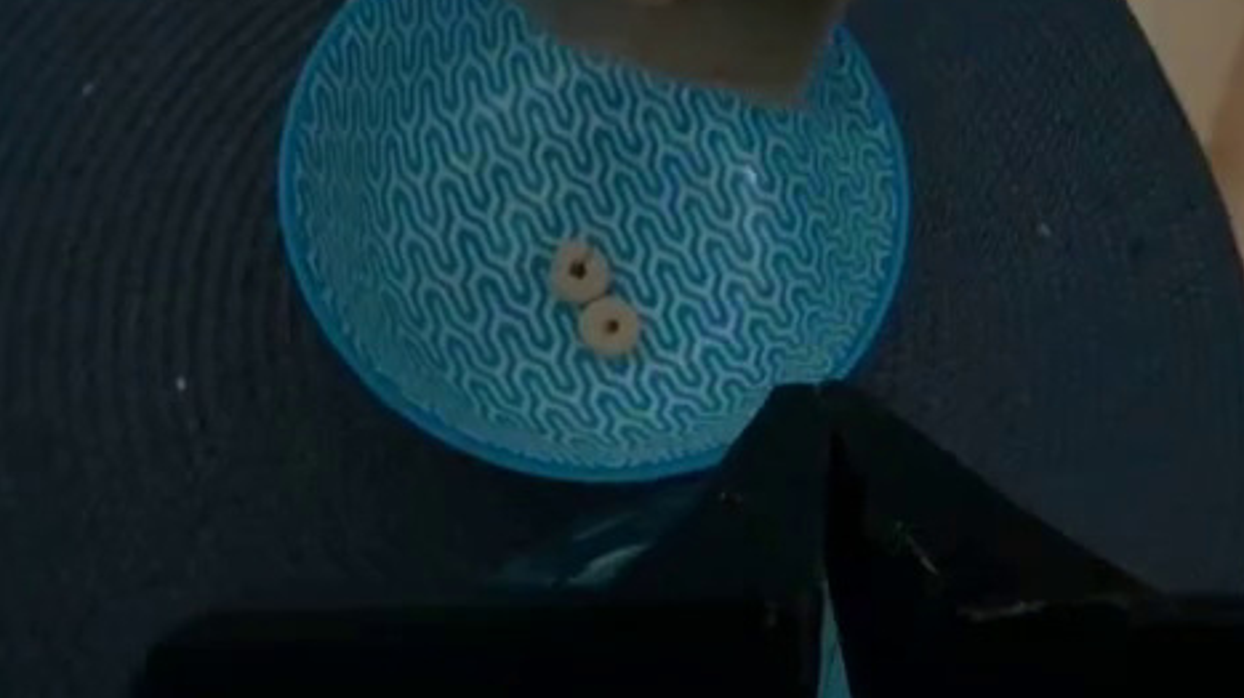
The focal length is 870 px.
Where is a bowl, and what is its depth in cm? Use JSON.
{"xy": [486, 145], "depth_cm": 18.6}
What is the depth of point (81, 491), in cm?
18.1
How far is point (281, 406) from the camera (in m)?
0.194
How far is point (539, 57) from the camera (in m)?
0.191
